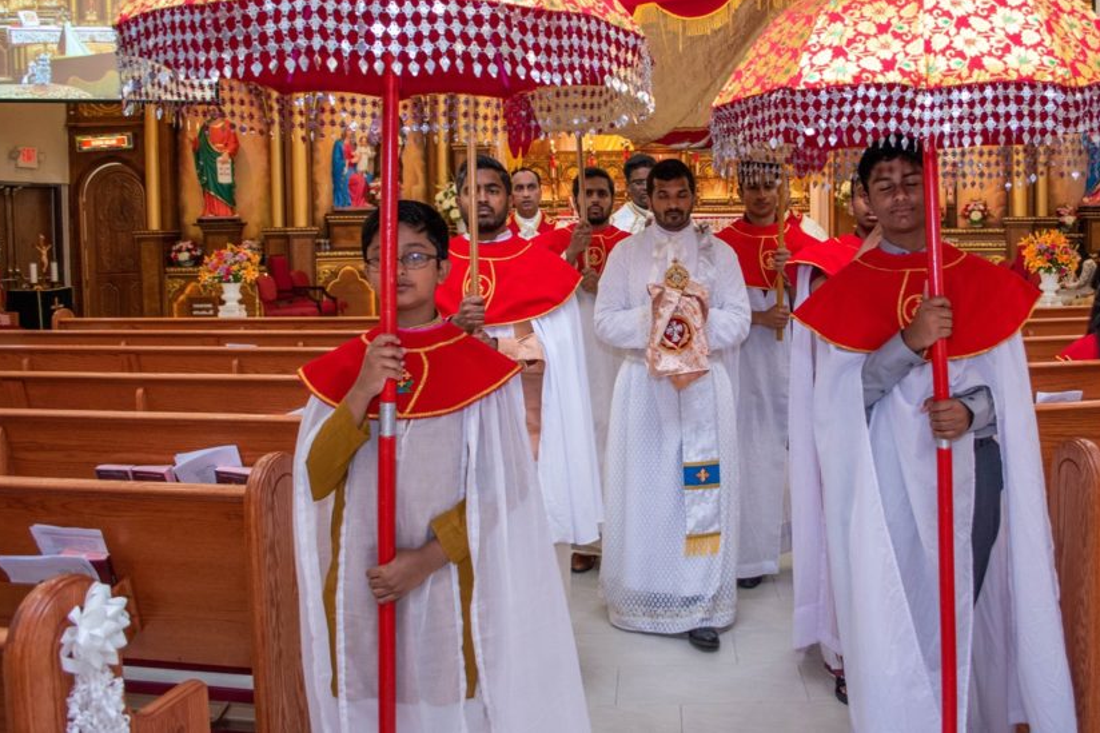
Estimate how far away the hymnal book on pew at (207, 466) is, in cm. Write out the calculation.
Edge pixels: (173, 473), (241, 459)
Actual size ≈ 21.5 cm
Apparent size = √((241 − 173)² + (473 − 459)²) = 69 px
Focal length ≈ 1140 px
Distance from the camera = focal length × actual size / apparent size = 1140 × 21.5 / 69 = 355.2 cm
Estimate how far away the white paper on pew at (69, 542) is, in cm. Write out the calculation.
Edge pixels: (32, 539), (106, 545)
Actual size ≈ 18.9 cm
Apparent size = √((106 − 32)² + (545 − 539)²) = 74 px
Distance from the camera = focal length × actual size / apparent size = 1140 × 18.9 / 74 = 291.2 cm
